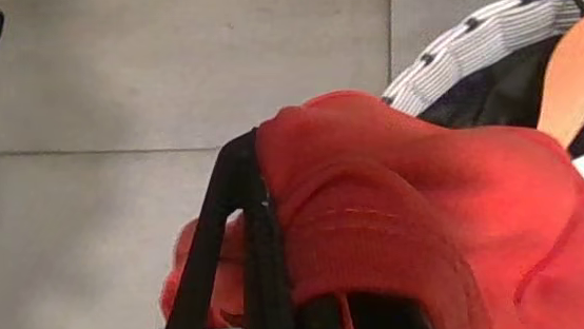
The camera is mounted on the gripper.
### Compute the depth of the point at x=125, y=124 in camera coordinates. [inches] Return JSON.
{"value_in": 38.2}

### Depth estimate for the point at x=228, y=91, please. [inches] Return JSON.
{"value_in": 37.3}

### Looking at this photo, what's the depth of the point at x=110, y=267? [inches] Return JSON.
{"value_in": 36.3}

### The point at x=33, y=291 — depth? [inches] Return JSON.
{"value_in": 36.9}

### Is the point at x=486, y=78 in excess of 9in from the lens? Return JSON.
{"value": true}

### Checking: how far is the point at x=172, y=229 from my camera right now? [inches] Return JSON.
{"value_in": 35.8}

### Under 13in from the camera, the point at x=553, y=86? Return JSON.
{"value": false}

### Roughly how far is the point at x=125, y=124 from the point at x=110, y=267 in the actual scene? [inches] Return JSON.
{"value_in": 8.0}

